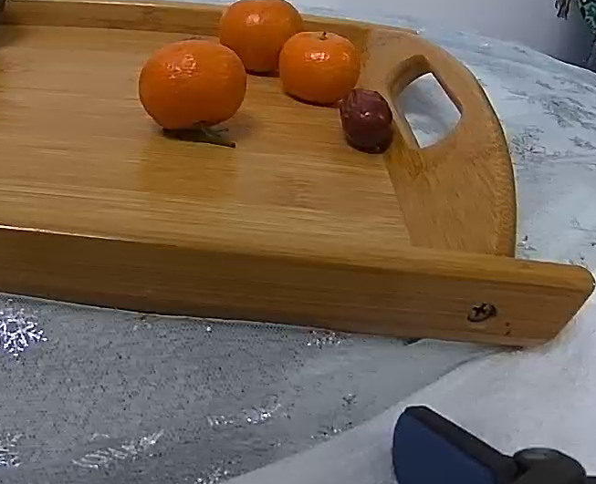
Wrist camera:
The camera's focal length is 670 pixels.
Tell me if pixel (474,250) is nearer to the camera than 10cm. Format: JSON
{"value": false}

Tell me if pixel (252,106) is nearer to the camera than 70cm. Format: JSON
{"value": true}

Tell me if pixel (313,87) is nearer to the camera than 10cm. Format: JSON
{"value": false}

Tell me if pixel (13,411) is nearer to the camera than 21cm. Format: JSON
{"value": true}

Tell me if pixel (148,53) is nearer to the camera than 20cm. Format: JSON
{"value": false}

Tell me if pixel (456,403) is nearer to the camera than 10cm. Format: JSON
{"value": false}

